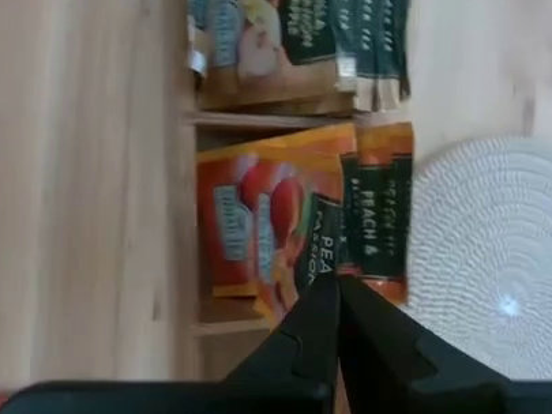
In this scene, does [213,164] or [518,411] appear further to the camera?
[213,164]

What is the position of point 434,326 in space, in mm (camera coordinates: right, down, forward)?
(87, 66, 239)

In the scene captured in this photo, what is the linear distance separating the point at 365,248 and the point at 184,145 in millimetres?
76

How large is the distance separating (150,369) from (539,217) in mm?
232

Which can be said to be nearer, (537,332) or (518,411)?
(518,411)

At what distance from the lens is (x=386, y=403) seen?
66mm

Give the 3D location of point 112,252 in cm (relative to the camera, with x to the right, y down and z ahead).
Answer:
(-7.2, 2.0, 19.7)

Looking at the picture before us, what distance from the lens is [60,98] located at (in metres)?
0.189

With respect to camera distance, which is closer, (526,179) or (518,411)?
(518,411)

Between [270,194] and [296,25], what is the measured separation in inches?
2.42

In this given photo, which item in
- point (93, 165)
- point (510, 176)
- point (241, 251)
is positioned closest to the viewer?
point (241, 251)

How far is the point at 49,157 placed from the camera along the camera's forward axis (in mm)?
188

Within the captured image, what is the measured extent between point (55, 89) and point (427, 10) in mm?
191

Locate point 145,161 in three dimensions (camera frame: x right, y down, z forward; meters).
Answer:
(-0.058, -0.020, 0.200)

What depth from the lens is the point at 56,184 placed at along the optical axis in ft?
0.621

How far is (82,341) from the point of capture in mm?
194

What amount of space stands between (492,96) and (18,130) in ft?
0.802

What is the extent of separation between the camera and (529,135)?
262 mm

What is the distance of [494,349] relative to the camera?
252 mm

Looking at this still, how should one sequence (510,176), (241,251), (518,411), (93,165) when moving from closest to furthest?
1. (518,411)
2. (241,251)
3. (93,165)
4. (510,176)

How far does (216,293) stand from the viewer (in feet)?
0.595

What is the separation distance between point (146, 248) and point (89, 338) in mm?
46

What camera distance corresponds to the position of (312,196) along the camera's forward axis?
0.532 ft
